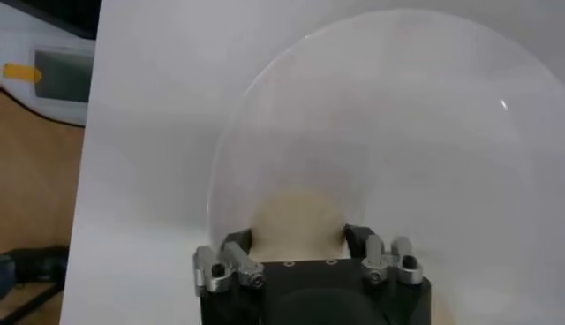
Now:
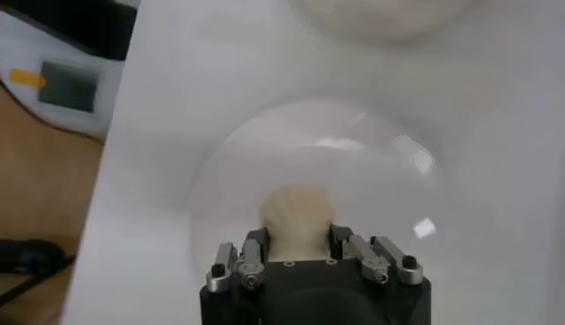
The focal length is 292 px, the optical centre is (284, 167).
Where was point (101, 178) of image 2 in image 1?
[85, 158]
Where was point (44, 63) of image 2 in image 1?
[36, 53]
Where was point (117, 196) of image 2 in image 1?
[108, 180]
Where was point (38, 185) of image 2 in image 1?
[52, 190]
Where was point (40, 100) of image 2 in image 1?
[38, 95]
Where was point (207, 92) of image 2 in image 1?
[217, 24]
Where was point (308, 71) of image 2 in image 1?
out of view
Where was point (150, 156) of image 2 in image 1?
[147, 121]
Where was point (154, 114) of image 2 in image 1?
[146, 62]
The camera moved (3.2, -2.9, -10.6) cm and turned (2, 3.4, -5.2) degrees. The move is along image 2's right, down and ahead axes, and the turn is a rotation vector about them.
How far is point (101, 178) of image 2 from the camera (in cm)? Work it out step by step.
Same point in image 1: (85, 158)
Lens distortion: small
Without the rotation = (85, 158) rotated by (-2, -3.4, 5.2) degrees = (60, 148)
Parallax in x = 60 - 101 = -41 px
Pixels from centre = 60 - 284 = -224 px
Depth = (focal length * move right - pixels from centre * move ahead) / parallax = (292 * 3.2 - (-224) * (-10.6)) / (-41) = (934.4 - 2374.4) / (-41) = -1440 / (-41) = 35.1 cm
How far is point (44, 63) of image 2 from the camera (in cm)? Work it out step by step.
Same point in image 1: (36, 53)
Lens distortion: small
Without the rotation = (36, 53) rotated by (-2, -3.4, 5.2) degrees = (20, 35)
Parallax in y = 35 - 63 = -28 px
Pixels from centre = 35 - 167 = -132 px
Depth = (focal length * move down - pixels from centre * move ahead) / parallax = (292 * (-2.9) - (-132) * (-10.6)) / (-28) = (-846.8 - 1399.2) / (-28) = -2246 / (-28) = 80.2 cm
